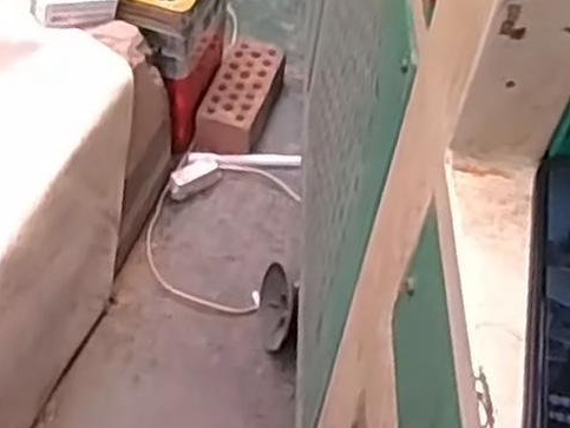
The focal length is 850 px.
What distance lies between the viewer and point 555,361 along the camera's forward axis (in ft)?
1.162

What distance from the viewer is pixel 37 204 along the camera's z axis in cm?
107.9

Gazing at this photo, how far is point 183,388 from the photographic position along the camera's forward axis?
132.0cm

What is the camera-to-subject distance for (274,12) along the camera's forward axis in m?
1.836

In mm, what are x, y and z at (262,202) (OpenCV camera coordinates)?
(-42, -24, 1540)

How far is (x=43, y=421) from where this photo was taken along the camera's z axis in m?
1.252

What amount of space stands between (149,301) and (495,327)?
1.080m

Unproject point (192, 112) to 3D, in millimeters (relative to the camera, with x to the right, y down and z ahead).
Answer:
(-170, -188, 1551)

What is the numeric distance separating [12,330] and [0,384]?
69 mm

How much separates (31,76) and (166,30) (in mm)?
239

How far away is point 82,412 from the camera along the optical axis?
50.10 inches

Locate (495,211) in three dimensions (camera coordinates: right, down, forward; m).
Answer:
(0.099, -0.002, 0.411)

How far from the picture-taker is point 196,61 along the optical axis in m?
1.466

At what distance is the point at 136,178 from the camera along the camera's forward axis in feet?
4.438

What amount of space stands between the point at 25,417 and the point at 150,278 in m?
0.313

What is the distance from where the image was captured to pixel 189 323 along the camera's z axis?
1.384m
